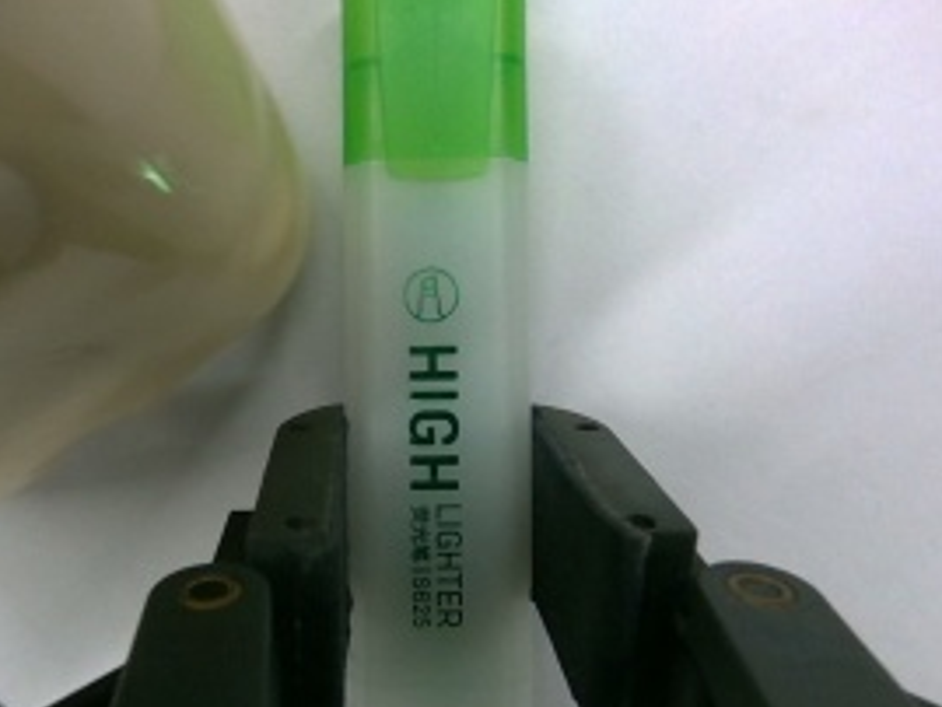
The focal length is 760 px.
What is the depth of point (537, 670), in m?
0.104
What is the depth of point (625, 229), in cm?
11.9
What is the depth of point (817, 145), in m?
0.116
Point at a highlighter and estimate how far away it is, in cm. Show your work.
Position in the image: (432, 47)
Edges: (349, 383), (527, 382)
Span in pixels = √((527 - 349)² + (383 - 382)²) = 178 px
Actual span ≈ 2.2 cm
Distance = focal length × actual span / span in pixels = 760 × 2.2 / 178 = 9.4 cm
